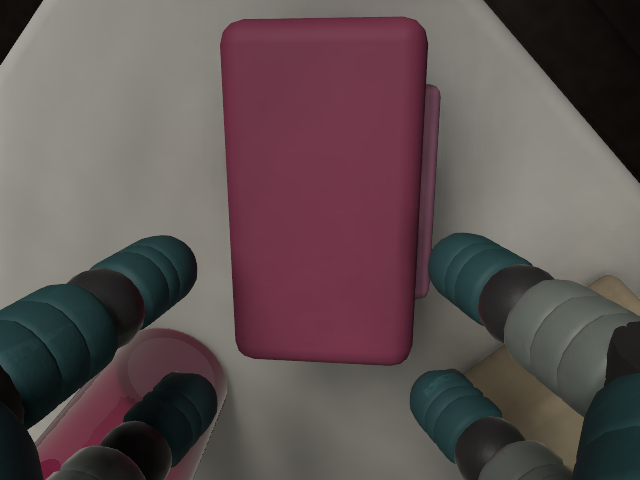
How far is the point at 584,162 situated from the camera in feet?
0.655

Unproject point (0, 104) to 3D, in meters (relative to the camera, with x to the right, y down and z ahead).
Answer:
(-0.133, -0.056, 0.216)

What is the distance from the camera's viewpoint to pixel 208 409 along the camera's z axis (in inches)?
4.93

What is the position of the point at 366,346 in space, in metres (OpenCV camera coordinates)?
(0.012, 0.028, 0.138)

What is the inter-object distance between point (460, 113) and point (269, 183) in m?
0.102

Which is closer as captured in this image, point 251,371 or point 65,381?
point 65,381

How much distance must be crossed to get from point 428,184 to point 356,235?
26 millimetres

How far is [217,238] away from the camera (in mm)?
228

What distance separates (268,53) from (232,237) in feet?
0.153

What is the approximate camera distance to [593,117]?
887mm

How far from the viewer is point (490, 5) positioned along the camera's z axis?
2.761ft

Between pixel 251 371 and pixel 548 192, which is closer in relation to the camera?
pixel 548 192

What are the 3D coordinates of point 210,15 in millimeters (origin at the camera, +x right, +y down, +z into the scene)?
(-41, -84, 194)

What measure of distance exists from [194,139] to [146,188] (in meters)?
0.032

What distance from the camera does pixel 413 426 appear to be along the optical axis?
10.00 inches

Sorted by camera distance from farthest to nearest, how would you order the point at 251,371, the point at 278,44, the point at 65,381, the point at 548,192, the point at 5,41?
the point at 5,41, the point at 251,371, the point at 548,192, the point at 278,44, the point at 65,381

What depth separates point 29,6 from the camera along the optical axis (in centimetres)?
91.8

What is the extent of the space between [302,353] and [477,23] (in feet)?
0.434

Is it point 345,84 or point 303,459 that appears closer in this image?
point 345,84

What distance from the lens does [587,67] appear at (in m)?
0.860

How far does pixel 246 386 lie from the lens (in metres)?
0.256

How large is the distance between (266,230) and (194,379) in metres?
0.041

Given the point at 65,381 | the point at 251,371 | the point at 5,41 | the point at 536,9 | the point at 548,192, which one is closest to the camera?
the point at 65,381
